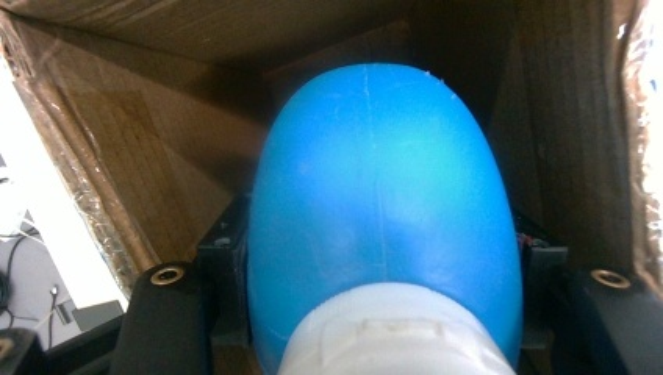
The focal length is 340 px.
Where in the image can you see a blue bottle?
(383, 178)

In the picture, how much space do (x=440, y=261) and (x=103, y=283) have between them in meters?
0.307

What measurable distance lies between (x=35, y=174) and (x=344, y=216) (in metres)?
0.301

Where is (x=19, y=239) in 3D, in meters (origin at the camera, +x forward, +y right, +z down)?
(1.023, -0.948, 0.155)

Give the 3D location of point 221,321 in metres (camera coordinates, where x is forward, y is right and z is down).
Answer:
(0.078, -0.025, 0.031)

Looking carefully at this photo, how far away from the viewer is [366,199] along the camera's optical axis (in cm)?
6.8

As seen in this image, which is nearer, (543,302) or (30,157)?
(543,302)

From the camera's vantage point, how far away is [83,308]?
291mm

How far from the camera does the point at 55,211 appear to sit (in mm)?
266

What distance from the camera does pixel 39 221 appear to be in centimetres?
27.0

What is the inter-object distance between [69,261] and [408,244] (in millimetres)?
317

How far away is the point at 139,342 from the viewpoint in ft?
0.180

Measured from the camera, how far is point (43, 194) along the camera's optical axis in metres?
0.263

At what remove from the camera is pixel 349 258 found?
0.215 ft

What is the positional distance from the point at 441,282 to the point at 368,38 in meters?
0.174

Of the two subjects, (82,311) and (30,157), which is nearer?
(30,157)

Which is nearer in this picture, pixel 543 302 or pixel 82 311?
pixel 543 302

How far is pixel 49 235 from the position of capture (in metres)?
0.273
